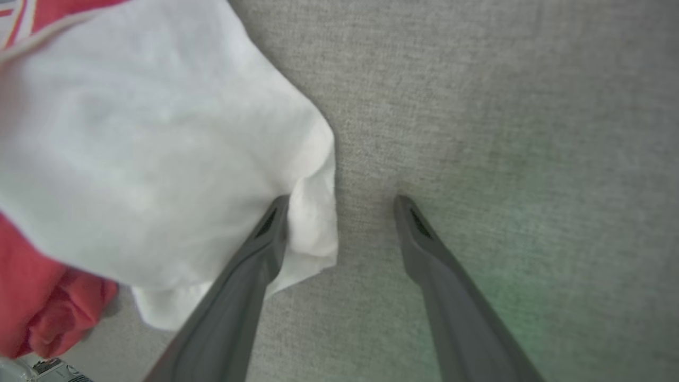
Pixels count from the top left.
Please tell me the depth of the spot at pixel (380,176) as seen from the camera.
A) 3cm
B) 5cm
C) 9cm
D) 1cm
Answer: C
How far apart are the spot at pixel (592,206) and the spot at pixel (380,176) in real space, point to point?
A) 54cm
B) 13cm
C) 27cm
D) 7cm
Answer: D
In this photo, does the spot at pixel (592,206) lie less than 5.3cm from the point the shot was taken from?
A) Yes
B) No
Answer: B
